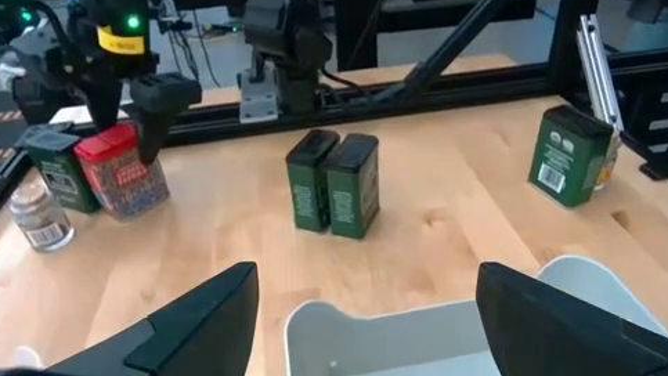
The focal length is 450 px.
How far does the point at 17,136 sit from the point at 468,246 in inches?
112.74

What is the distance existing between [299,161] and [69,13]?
9.13 inches

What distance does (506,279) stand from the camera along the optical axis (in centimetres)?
9.3

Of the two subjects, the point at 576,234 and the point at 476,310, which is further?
the point at 576,234

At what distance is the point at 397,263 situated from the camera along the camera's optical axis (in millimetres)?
389

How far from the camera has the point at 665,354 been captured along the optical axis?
62 mm

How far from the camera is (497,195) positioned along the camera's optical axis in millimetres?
459

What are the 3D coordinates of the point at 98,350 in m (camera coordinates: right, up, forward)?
(-0.034, -0.023, 0.062)

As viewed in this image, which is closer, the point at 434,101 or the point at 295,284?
the point at 295,284

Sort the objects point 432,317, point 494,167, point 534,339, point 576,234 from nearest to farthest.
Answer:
point 534,339
point 432,317
point 576,234
point 494,167

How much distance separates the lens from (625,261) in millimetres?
371

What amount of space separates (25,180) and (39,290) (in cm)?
21.8

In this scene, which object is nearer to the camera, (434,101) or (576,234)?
(576,234)

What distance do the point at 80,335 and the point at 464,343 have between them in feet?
0.961

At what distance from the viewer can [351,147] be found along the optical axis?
1.306 ft

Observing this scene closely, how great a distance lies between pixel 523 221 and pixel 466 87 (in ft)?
0.910

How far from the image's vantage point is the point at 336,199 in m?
0.397

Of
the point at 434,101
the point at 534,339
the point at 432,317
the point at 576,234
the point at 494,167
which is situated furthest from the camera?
the point at 434,101

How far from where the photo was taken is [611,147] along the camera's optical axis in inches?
16.85

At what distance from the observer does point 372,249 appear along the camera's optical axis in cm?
40.5

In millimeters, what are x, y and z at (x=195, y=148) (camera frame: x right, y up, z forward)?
(-179, 51, 579)

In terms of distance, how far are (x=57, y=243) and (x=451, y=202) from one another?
393 mm

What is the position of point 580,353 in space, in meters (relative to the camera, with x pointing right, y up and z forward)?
(0.039, -0.026, 0.069)
